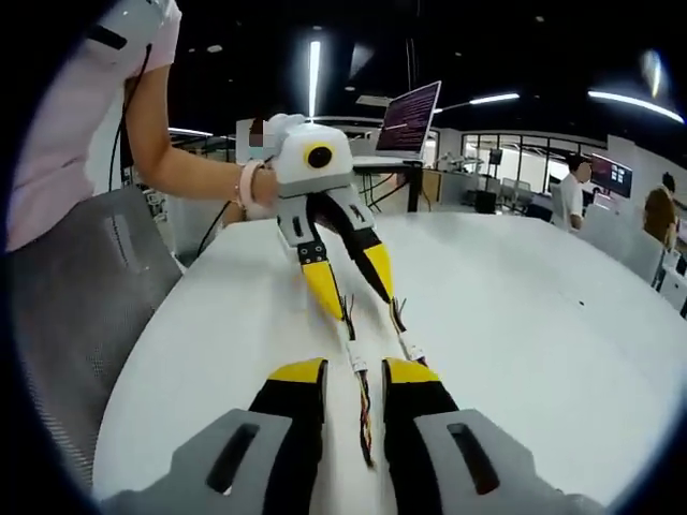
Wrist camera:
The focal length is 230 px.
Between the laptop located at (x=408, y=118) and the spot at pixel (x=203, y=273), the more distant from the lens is the laptop located at (x=408, y=118).
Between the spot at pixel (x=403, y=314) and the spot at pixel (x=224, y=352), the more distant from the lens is the spot at pixel (x=403, y=314).
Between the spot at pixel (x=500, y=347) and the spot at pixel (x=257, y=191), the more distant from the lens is the spot at pixel (x=257, y=191).
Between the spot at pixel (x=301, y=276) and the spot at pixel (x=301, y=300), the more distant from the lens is the spot at pixel (x=301, y=276).
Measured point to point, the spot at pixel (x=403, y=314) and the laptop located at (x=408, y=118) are 63 cm apart.
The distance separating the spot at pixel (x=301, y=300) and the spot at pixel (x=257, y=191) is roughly 14 cm.
